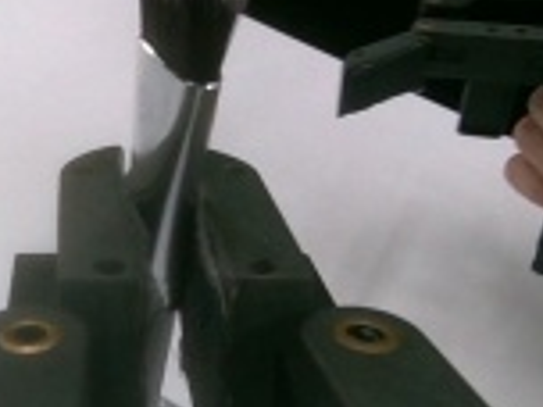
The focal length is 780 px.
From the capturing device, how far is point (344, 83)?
0.301m

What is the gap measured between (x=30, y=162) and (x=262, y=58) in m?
0.241

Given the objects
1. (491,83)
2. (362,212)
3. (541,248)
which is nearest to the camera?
(541,248)

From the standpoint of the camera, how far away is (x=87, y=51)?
49.9 cm

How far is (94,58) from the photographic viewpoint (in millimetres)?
493

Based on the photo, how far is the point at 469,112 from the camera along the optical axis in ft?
1.076

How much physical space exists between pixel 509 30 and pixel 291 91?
9.80 inches

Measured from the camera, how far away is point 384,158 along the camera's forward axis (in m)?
0.516

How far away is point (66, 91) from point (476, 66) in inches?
9.45

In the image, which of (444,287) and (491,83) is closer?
(491,83)

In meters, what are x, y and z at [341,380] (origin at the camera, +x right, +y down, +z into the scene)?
(0.005, 0.015, 0.069)

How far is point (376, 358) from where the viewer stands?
0.072 meters

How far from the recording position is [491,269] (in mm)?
456

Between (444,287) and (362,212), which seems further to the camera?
(362,212)

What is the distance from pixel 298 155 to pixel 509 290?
13.3 centimetres

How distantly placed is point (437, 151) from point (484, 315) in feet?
0.517

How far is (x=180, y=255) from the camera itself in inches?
3.65

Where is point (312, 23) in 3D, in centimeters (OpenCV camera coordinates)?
(5.4, -26.2, 115.9)

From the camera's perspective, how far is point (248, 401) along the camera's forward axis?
0.083 meters

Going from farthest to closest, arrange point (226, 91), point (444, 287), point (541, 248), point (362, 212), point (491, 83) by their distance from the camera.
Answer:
point (226, 91)
point (362, 212)
point (444, 287)
point (491, 83)
point (541, 248)

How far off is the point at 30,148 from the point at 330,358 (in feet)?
1.146

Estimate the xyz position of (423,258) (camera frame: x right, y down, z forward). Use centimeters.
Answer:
(7.6, 2.8, 44.0)

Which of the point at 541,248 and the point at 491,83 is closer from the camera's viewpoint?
the point at 541,248
